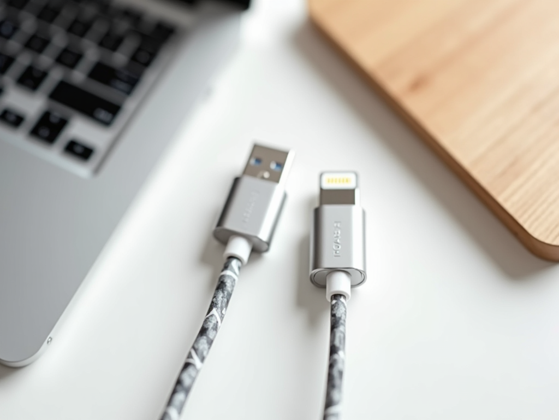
How wide is the usb-a connector near 256,199 where the fingers would close on it (centimeters)? 1.4 cm
Estimate how far from the lens the silver metal connector housing near 338,230 is. (Unit: centimeters) 22.2 cm
How long is the silver metal connector housing near 338,230, as best you can tell (centimeters)? 2.9 cm
What gripper opening do I need for the silver metal connector housing near 338,230 (centimeters)? 1.3 cm
